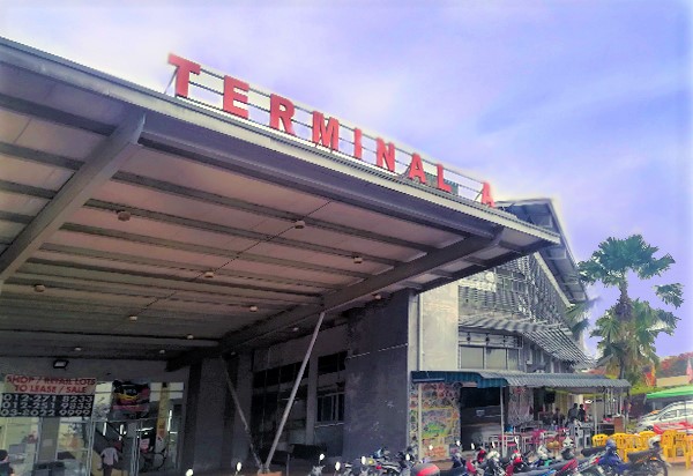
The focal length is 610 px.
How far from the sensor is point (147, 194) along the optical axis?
8789 millimetres

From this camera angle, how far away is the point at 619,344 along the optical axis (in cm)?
2148

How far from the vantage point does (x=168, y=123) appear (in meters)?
7.09

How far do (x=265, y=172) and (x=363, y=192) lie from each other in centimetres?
172

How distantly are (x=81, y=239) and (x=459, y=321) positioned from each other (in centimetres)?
1007

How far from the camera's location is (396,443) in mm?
14211

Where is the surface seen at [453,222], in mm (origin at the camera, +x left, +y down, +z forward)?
(-1836, -268, 10406)

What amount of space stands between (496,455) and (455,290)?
7194mm

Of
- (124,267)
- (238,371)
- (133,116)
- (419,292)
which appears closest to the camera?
(133,116)

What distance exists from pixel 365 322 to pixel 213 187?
839cm

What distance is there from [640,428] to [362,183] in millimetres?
15562

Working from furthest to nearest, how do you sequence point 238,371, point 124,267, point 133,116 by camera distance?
point 238,371 → point 124,267 → point 133,116

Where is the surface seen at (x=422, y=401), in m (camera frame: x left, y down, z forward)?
(-1.83, 3.94, 14.61)

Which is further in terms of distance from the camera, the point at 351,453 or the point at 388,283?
the point at 351,453

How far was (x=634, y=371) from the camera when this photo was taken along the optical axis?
70.7 feet

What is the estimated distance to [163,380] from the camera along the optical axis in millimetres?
22672

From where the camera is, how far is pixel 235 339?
18.8 metres

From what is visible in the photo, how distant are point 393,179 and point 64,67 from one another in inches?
188

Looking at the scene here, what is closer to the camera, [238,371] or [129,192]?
[129,192]

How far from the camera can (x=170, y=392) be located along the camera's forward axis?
22750 mm

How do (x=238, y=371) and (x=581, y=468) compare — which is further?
(x=238, y=371)

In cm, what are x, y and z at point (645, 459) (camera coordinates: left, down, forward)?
(-514, 381, 1042)

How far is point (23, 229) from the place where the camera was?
9.77 meters
